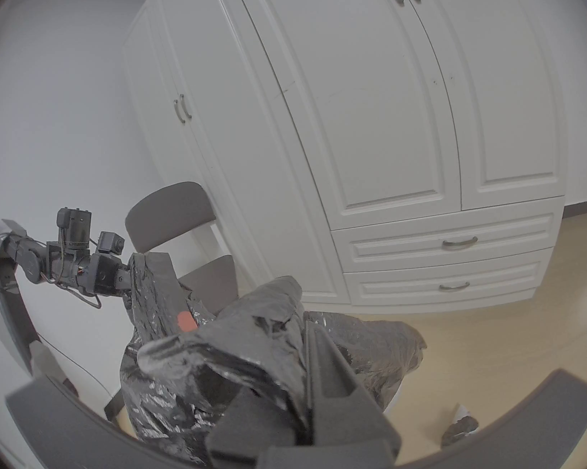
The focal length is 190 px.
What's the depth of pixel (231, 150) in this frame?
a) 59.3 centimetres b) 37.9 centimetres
a)
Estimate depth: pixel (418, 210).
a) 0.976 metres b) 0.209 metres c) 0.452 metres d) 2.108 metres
c)
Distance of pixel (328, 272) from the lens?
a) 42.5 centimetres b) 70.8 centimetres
b)
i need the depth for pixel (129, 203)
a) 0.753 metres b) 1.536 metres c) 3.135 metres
a)
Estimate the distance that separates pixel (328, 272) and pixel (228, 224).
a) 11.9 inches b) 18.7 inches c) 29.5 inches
b)
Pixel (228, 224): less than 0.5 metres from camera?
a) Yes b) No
b)
